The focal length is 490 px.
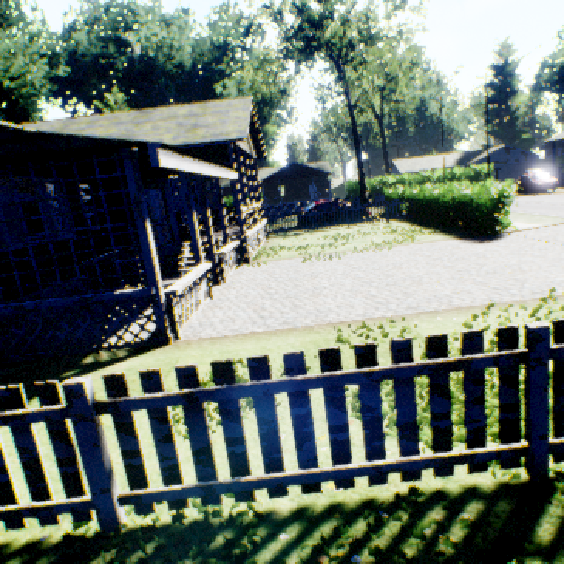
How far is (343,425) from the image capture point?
3.83 meters

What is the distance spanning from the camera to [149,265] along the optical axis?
30.1 ft

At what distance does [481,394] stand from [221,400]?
6.70 ft

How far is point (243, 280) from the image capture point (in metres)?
15.6

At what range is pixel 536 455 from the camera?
12.2ft

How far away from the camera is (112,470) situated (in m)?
3.95

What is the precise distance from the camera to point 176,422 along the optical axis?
5825 millimetres

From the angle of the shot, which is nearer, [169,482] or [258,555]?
[258,555]

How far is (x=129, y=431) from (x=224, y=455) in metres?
1.33

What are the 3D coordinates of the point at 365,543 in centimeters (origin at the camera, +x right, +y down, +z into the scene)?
(59, 184, 330)

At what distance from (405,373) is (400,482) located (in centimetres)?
105

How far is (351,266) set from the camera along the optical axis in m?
15.6

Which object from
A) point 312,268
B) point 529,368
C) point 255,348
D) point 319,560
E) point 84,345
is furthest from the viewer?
point 312,268

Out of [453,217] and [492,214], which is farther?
[453,217]

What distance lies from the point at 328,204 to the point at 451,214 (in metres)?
11.2

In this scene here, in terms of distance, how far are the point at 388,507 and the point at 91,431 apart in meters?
2.37

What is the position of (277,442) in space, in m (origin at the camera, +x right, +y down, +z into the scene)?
(-0.03, 1.29, 3.87)

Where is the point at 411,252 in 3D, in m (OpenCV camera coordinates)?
(4.52, -0.97, 16.89)

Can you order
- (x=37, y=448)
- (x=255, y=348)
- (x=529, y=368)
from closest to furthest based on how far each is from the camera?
(x=529, y=368)
(x=37, y=448)
(x=255, y=348)

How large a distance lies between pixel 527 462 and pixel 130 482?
323 cm

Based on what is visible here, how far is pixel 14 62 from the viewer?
43.8 metres

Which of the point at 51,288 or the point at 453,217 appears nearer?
the point at 51,288

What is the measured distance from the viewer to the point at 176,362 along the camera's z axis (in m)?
8.22
